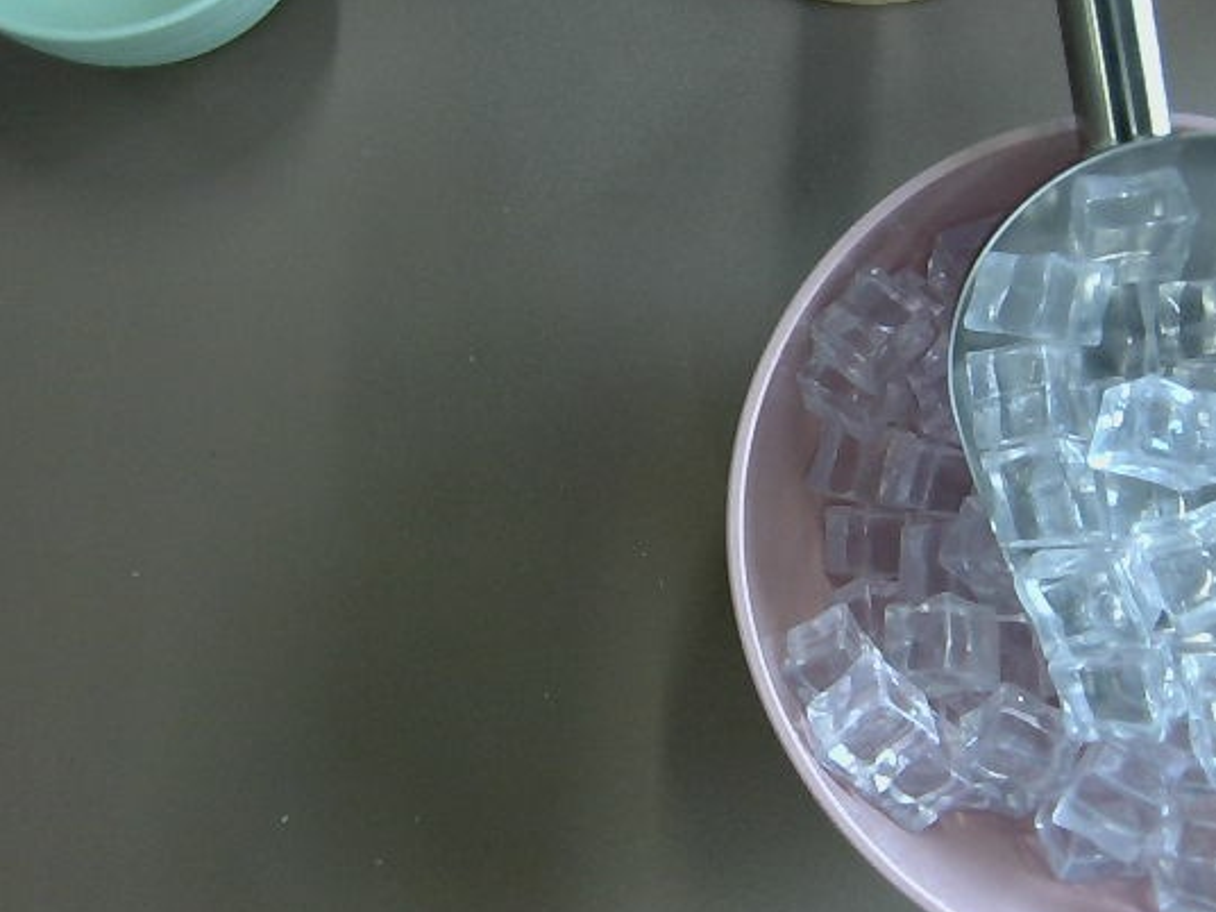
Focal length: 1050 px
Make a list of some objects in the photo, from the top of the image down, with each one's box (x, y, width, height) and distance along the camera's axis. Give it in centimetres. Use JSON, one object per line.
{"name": "clear ice cube", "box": [1071, 168, 127, 116], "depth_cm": 25.1}
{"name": "clear ice cube", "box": [964, 252, 150, 95], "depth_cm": 25.3}
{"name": "clear ice cube", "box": [966, 343, 125, 106], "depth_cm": 25.2}
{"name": "clear ice cube", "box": [876, 429, 95, 84], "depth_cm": 29.1}
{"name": "clear ice cube", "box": [980, 438, 125, 113], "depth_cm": 24.9}
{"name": "clear ice cube", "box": [824, 506, 81, 73], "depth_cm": 30.8}
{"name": "clear ice cube", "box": [1016, 547, 136, 113], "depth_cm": 24.6}
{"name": "clear ice cube", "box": [883, 594, 117, 105], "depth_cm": 27.8}
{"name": "clear ice cube", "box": [783, 601, 90, 100], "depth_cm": 27.8}
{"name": "clear ice cube", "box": [1048, 644, 129, 98], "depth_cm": 24.6}
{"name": "clear ice cube", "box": [805, 651, 157, 179], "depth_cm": 26.1}
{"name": "clear ice cube", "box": [953, 685, 125, 132], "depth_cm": 26.9}
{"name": "clear ice cube", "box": [1053, 742, 136, 122], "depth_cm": 25.1}

